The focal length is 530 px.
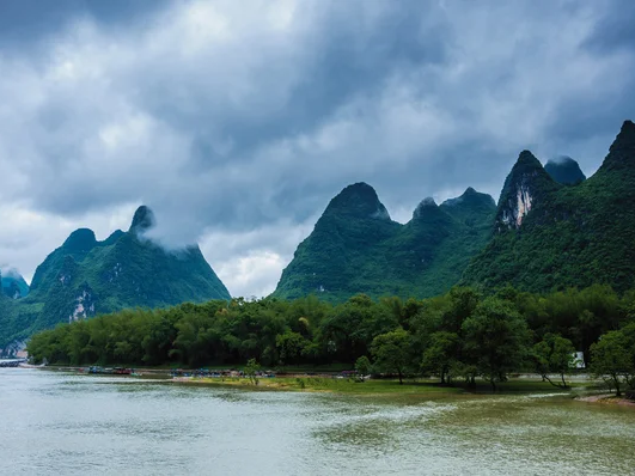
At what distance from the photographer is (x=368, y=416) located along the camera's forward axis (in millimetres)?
29453

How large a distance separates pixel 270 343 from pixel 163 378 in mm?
14771

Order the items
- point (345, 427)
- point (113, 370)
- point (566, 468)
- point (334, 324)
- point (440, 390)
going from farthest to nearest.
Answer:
point (113, 370)
point (334, 324)
point (440, 390)
point (345, 427)
point (566, 468)

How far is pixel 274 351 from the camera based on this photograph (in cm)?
7147

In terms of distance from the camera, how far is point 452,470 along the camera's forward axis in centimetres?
1698

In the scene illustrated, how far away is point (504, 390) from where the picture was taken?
149ft

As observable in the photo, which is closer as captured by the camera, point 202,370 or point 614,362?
point 614,362

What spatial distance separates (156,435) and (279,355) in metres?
47.6

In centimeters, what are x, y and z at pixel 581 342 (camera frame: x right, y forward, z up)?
(2900, 5912, -1152)

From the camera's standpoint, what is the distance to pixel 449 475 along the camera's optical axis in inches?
647

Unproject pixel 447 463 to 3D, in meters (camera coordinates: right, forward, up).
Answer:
(4.36, 17.95, -7.56)

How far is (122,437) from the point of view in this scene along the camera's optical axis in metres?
24.0

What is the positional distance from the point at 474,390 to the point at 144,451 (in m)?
31.6

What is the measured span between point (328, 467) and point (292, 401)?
21.4 meters

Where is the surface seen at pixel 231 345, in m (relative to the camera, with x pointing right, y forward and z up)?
(-12.14, 74.98, -15.11)

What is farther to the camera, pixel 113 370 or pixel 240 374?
pixel 113 370

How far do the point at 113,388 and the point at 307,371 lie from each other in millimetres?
23319

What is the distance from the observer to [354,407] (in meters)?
34.4

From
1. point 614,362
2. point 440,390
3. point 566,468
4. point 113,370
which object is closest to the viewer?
point 566,468

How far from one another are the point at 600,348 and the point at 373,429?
22.2 m

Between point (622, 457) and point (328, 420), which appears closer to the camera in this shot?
point (622, 457)

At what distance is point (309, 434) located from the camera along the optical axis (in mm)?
23805

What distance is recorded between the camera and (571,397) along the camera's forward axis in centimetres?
3900
